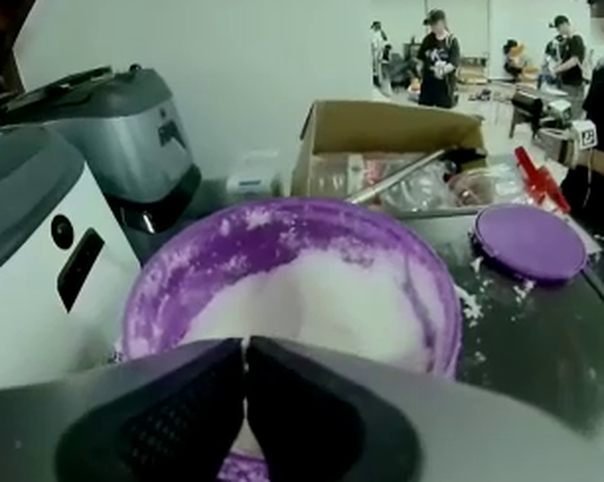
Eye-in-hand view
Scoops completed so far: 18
Where along the depth axis is the spot at (299, 56), counting from the camera? No need to be exact. Don't use digits.
one thousand seventy-six millimetres

What depth would a depth sensor at the camera report for the powder @ (306, 305)? No need to be exact. Don't use digits.
two hundred twenty-three millimetres

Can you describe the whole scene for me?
A dark gripper hovers over a round purple container holding white powdery material, on a dark surface with white bits scattered on it. Grey and white appliances stand to the left, and behind the container is an open cardboard box of clear plastic items, with a round purple object to the right. In the background, people in dark clothes and caps stand in a bright room.

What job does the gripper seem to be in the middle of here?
It seems to be handling or scooping the white powdery material in the purple container.

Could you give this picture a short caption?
Gripper over a purple tub of white powder

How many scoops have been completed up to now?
18 scoops

